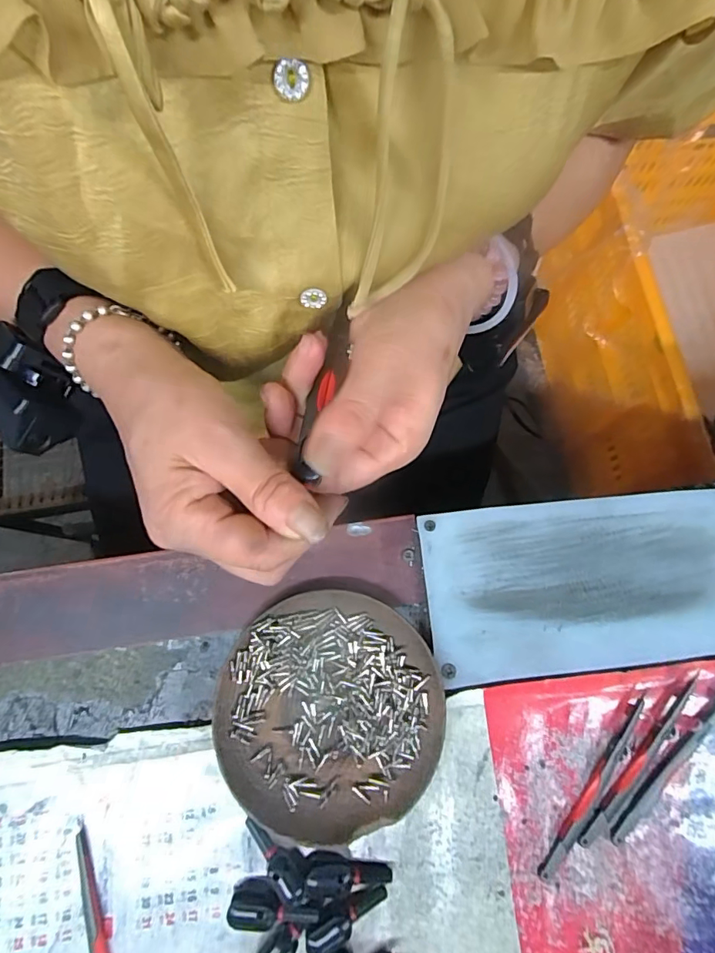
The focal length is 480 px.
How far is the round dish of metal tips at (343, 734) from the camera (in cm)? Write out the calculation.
Edge pixels: (329, 588), (329, 848)
Real span parallel to the image plane ≈ 13.6 cm
Apparent span = 848 - 588 = 260 px
Distance from the camera = focal length × real span / apparent span = 480 × 13.6 / 260 = 25.1 cm
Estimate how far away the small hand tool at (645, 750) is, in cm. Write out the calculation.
Edge pixels: (697, 674), (582, 845)
Real span parallel to the image plane ≈ 10.9 cm
Apparent span = √((697 - 582)² + (845 - 674)²) = 206 px
Distance from the camera = focal length × real span / apparent span = 480 × 10.9 / 206 = 25.4 cm
